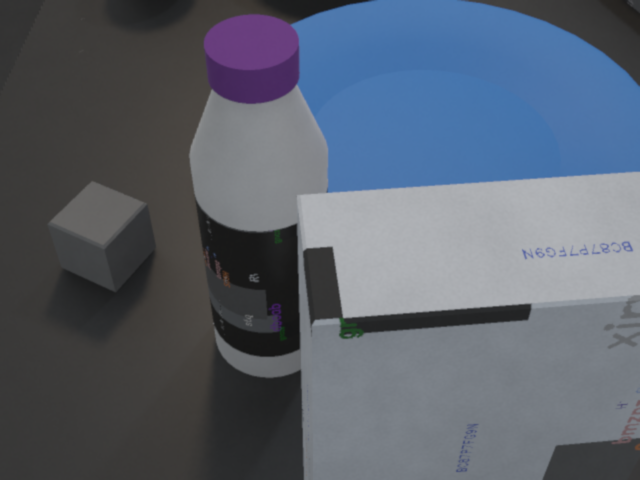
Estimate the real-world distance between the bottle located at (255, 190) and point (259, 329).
3.0 in.
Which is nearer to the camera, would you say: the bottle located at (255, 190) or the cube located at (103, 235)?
The bottle.
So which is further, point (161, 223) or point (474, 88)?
Point (474, 88).
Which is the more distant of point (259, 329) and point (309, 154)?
Point (259, 329).
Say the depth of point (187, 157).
18.3 in.
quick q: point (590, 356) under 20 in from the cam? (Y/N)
Y.
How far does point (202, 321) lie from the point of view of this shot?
15.4 in.
